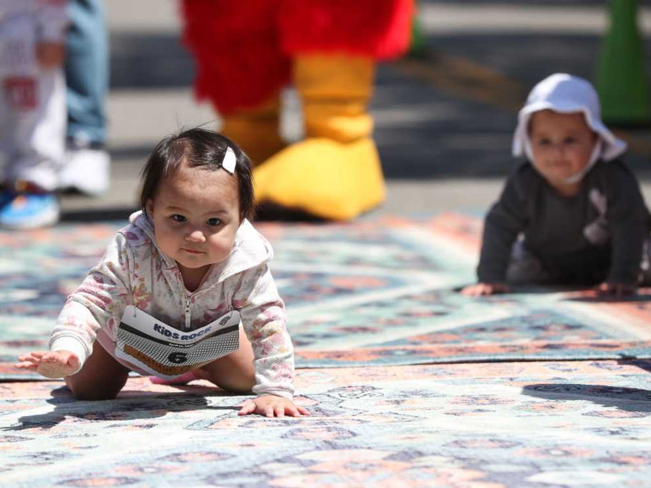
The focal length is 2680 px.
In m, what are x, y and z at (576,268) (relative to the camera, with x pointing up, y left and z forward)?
(-0.08, -0.80, 8.50)

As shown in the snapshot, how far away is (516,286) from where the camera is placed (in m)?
8.51

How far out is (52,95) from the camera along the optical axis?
1095 cm

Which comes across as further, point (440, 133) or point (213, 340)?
point (440, 133)

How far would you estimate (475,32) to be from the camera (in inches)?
1038

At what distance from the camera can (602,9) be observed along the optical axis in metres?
30.6

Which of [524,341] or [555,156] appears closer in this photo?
[524,341]

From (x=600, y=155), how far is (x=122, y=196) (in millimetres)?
4478

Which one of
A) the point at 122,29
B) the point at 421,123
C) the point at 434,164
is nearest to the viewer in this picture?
the point at 434,164

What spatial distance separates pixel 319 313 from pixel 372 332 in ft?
1.88

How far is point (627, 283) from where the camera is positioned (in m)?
7.95

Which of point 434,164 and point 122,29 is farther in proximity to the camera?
point 122,29

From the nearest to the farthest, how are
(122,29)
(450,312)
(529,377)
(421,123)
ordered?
(529,377)
(450,312)
(421,123)
(122,29)

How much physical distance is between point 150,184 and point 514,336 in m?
1.74

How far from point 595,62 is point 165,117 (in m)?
5.21

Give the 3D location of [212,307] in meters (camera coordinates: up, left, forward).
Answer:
(-0.13, 0.24, 5.68)

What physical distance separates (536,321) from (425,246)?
8.61ft

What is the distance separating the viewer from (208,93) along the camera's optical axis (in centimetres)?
1155

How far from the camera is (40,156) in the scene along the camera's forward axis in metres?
11.0

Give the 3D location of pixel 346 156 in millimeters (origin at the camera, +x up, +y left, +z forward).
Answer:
(361, -87, 11039)

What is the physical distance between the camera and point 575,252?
8.41 m

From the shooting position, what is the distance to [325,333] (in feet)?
23.5

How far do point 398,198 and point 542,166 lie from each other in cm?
400
